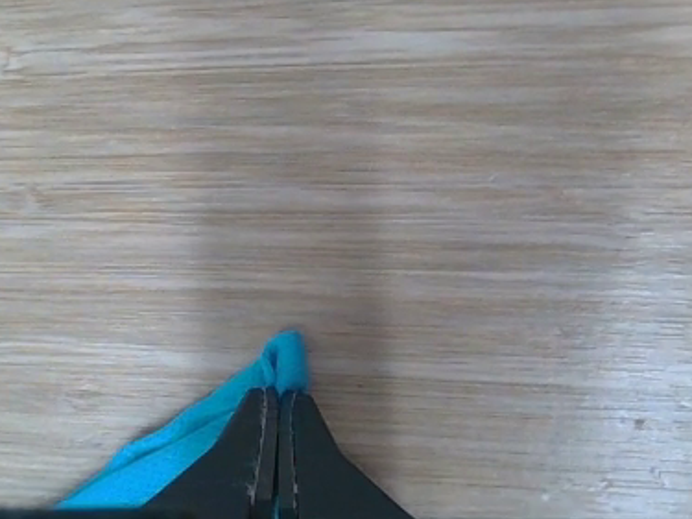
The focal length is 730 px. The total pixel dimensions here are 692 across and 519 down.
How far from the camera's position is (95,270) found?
0.153 m

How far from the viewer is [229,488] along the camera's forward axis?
3.46 inches

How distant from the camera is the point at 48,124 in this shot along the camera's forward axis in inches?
5.95

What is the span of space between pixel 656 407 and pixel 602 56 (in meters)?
0.067

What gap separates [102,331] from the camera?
0.155 metres

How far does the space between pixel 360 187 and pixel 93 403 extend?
0.076 metres

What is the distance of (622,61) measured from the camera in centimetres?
13.8

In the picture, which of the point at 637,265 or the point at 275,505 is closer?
the point at 275,505

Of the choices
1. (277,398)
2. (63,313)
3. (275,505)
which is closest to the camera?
(275,505)

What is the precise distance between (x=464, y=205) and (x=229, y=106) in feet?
0.166

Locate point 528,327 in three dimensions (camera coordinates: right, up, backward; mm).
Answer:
(36, -14, -145)

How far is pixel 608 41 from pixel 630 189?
0.027 metres

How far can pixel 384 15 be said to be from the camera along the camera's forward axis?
0.466ft

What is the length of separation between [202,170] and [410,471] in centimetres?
7.6

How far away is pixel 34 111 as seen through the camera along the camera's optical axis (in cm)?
15.1

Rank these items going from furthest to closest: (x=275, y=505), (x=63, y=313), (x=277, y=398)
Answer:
(x=63, y=313), (x=277, y=398), (x=275, y=505)

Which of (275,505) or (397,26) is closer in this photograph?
(275,505)

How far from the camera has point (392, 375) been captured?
0.149 m

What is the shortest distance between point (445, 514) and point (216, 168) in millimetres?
86

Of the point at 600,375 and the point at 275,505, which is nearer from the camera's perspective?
the point at 275,505

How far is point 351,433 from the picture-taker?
0.151 metres

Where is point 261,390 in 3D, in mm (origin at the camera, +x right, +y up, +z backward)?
(-17, -26, -140)

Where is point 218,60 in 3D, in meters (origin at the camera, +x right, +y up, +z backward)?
(-0.026, 0.039, -0.146)
